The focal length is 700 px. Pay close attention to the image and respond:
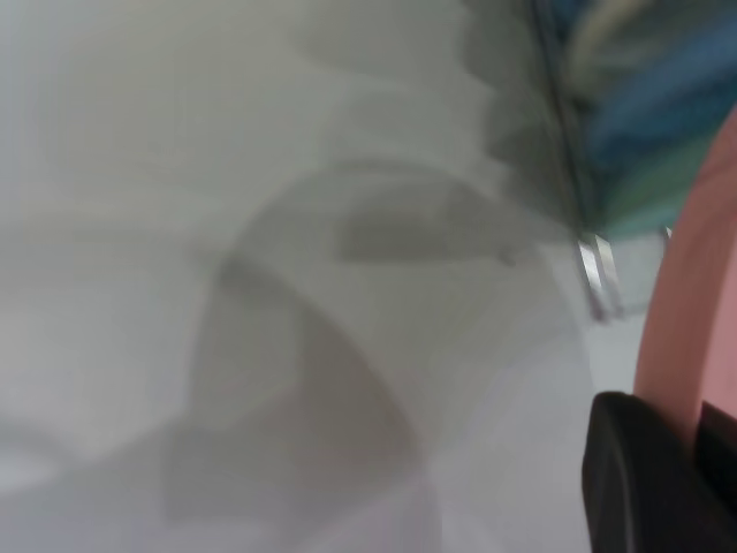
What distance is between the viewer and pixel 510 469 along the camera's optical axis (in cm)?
27.0

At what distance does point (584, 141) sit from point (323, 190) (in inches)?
5.23

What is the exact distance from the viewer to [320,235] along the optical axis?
23.2cm

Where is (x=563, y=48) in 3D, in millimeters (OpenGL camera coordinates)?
(82, 103, -311)

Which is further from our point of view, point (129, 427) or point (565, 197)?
point (565, 197)

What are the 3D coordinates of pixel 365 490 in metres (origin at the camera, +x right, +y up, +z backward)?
(-0.003, -0.067, -0.229)

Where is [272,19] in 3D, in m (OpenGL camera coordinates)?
(-0.034, 0.087, -0.232)

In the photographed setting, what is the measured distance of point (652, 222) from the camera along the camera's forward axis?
0.28 metres

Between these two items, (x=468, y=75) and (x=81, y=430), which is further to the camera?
(x=468, y=75)

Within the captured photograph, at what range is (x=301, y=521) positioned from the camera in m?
0.21

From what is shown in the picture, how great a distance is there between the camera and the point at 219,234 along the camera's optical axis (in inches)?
8.35

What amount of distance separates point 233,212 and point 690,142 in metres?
0.16

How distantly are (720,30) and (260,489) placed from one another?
0.20 metres

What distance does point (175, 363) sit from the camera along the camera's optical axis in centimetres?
20.0

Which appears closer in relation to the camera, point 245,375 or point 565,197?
point 245,375

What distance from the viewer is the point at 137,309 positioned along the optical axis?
195 millimetres

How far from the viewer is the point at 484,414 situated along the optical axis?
0.27 meters

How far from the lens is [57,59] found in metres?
0.19

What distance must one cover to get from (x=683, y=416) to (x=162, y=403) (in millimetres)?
140

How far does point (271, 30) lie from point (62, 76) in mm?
70

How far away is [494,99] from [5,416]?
0.696ft
